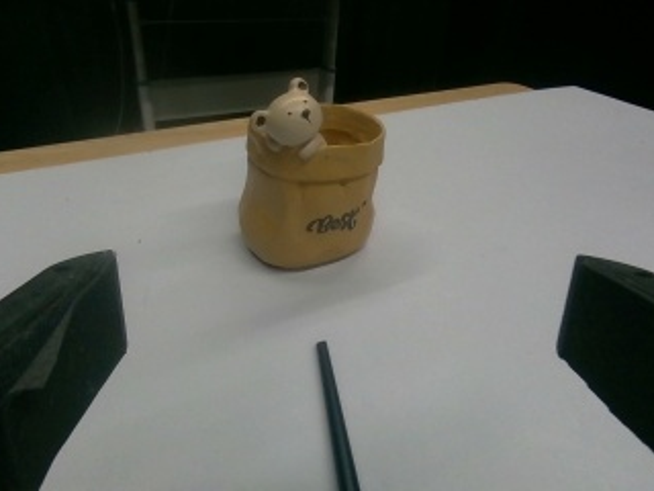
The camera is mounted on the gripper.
(1) Is it the spot at pixel (362, 193) or the spot at pixel (262, 134) that's closer to the camera?
Solution: The spot at pixel (262, 134).
(2) Need to know the nearer one: the spot at pixel (5, 33) or the spot at pixel (248, 187).
Solution: The spot at pixel (248, 187).
(3) what's the real distance the spot at pixel (332, 107) to the spot at pixel (92, 248)
A rough figure will do.
Solution: Around 0.17 m.
(4) Could you tell me how far apart the spot at pixel (5, 33) and the spot at pixel (262, 134) really are? A rough figure will do.
Solution: Around 1.52 m.
(5) How far is the spot at pixel (403, 37) from where the picture was taken? A rough figure will do.
Solution: Around 1.74 m.
(6) Estimate the camera's range to the spot at pixel (332, 107). A rough figure will do.
Solution: Around 0.28 m.
(7) How far is the spot at pixel (92, 248) from me, looking through this camera? A rough figure will do.
Solution: Around 0.26 m.
(8) Estimate the distance that separates the spot at pixel (403, 37) and the spot at pixel (362, 193). A rough figure will do.
Solution: Around 1.70 m.
